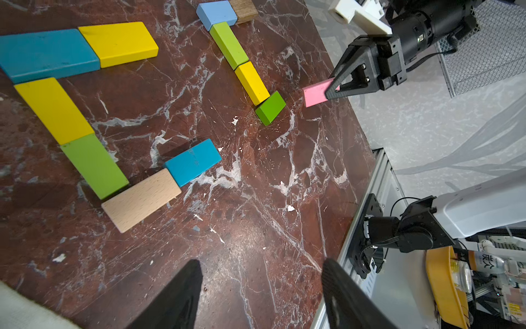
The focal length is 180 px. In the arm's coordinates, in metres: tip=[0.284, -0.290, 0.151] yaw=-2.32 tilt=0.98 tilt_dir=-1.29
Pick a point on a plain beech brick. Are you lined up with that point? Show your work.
Plain beech brick: pixel (141, 199)
Where the gripper would land, going straight down: (184, 247)
Gap right in the picture ≈ -0.049 m
Gap up in the picture ≈ 0.042 m
Picture right, in the arm's axes = (cos(yaw), sin(yaw)) = (cos(-2.32), sin(-2.32)) = (-0.681, -0.732)
Picture up, in the arm's axes = (-sin(yaw), cos(yaw)) = (0.732, -0.681)
Move = gap right × picture right + gap up × picture up = -0.049 × (-0.681, -0.732) + 0.042 × (0.732, -0.681) = (0.064, 0.007) m
Goal = tip + move = (0.284, -0.290) + (0.064, 0.007) = (0.348, -0.283) m
Length of the move = √(0.064² + 0.007²) = 0.064 m
Lined up (within 0.02 m)? 0.064 ≥ 0.02, so no
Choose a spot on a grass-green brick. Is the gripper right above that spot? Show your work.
Grass-green brick: pixel (94, 166)
Where the gripper would land, going straight down: (184, 247)
Gap right in the picture ≈ -0.087 m
Gap up in the picture ≈ 0.065 m
Picture right, in the arm's axes = (cos(yaw), sin(yaw)) = (cos(-2.32), sin(-2.32)) = (-0.681, -0.732)
Picture up, in the arm's axes = (-sin(yaw), cos(yaw)) = (0.732, -0.681)
Move = gap right × picture right + gap up × picture up = -0.087 × (-0.681, -0.732) + 0.065 × (0.732, -0.681) = (0.107, 0.019) m
Goal = tip + move = (0.284, -0.290) + (0.107, 0.019) = (0.391, -0.271) m
Length of the move = √(0.107² + 0.019²) = 0.109 m
Lined up (within 0.02 m)? 0.109 ≥ 0.02, so no
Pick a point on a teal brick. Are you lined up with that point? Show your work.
Teal brick: pixel (48, 55)
Where the gripper would land, going straight down: (184, 247)
Gap right in the picture ≈ -0.133 m
Gap up in the picture ≈ 0.146 m
Picture right, in the arm's axes = (cos(yaw), sin(yaw)) = (cos(-2.32), sin(-2.32)) = (-0.681, -0.732)
Picture up, in the arm's axes = (-sin(yaw), cos(yaw)) = (0.732, -0.681)
Move = gap right × picture right + gap up × picture up = -0.133 × (-0.681, -0.732) + 0.146 × (0.732, -0.681) = (0.197, -0.002) m
Goal = tip + move = (0.284, -0.290) + (0.197, -0.002) = (0.481, -0.292) m
Length of the move = √(0.197² + (-0.002)²) = 0.197 m
Lined up (within 0.02 m)? 0.197 ≥ 0.02, so no
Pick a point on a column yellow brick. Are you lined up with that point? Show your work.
Column yellow brick: pixel (54, 110)
Where the gripper would land, going straight down: (184, 247)
Gap right in the picture ≈ -0.120 m
Gap up in the picture ≈ 0.104 m
Picture right, in the arm's axes = (cos(yaw), sin(yaw)) = (cos(-2.32), sin(-2.32)) = (-0.681, -0.732)
Picture up, in the arm's axes = (-sin(yaw), cos(yaw)) = (0.732, -0.681)
Move = gap right × picture right + gap up × picture up = -0.120 × (-0.681, -0.732) + 0.104 × (0.732, -0.681) = (0.158, 0.017) m
Goal = tip + move = (0.284, -0.290) + (0.158, 0.017) = (0.442, -0.273) m
Length of the move = √(0.158² + 0.017²) = 0.159 m
Lined up (within 0.02 m)? 0.159 ≥ 0.02, so no
